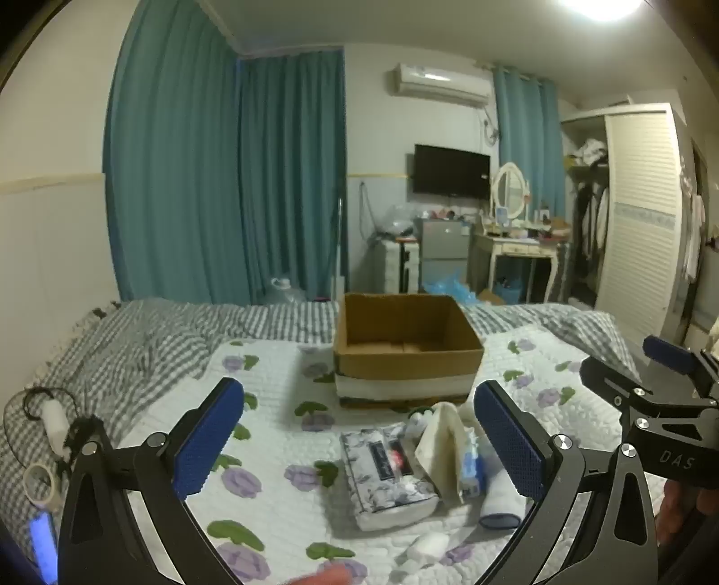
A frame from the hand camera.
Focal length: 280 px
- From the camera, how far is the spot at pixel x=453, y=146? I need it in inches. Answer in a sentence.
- From the viewpoint of this photo, the spot at pixel x=453, y=146 is 81.1in away.
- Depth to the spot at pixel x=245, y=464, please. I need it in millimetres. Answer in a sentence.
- Measured from the camera, the spot at pixel x=245, y=464 is 263mm away.
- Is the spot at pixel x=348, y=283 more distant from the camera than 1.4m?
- yes
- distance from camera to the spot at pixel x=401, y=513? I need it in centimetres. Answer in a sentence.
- The camera is separated from the spot at pixel x=401, y=513 by 21.4cm.
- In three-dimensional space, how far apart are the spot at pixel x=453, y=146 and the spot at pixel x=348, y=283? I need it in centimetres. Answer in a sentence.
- Measured point to point, the spot at pixel x=453, y=146 and the spot at pixel x=348, y=283 are 156.3cm apart.
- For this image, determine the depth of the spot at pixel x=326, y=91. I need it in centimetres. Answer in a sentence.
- Looking through the camera, the spot at pixel x=326, y=91 is about 189.8cm away.
